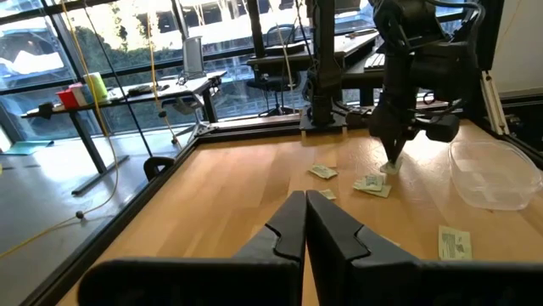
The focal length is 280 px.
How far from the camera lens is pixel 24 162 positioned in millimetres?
3970

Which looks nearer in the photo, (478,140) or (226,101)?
(478,140)

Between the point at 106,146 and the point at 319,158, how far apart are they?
385.4 centimetres

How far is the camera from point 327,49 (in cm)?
64.2

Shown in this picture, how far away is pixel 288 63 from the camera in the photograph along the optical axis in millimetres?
1187

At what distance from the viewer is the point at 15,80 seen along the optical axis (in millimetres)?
3677

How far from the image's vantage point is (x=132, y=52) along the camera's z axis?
3371 millimetres

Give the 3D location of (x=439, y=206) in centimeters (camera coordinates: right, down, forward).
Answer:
(25.5, 7.8, 42.0)

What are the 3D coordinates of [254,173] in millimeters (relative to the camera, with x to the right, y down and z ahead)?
(-44, 40, 612)

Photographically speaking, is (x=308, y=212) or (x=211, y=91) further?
(x=211, y=91)

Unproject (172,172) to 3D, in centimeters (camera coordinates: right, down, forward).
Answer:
(-25.1, 4.3, 68.0)

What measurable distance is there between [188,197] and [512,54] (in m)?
0.827

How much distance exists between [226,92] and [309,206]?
3.478 m

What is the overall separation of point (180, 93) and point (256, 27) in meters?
1.033

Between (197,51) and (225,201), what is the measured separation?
8.809 feet

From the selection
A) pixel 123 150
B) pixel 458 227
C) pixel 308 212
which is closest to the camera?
pixel 308 212

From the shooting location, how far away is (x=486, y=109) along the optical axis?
63.0cm

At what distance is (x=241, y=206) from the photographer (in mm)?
508

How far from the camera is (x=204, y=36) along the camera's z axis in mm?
3196

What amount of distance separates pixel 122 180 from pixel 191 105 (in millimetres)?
1084

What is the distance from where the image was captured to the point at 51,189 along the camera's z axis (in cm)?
300.9

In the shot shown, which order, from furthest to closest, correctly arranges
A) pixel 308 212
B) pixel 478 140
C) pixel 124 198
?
pixel 124 198 → pixel 478 140 → pixel 308 212

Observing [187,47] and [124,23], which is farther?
[124,23]
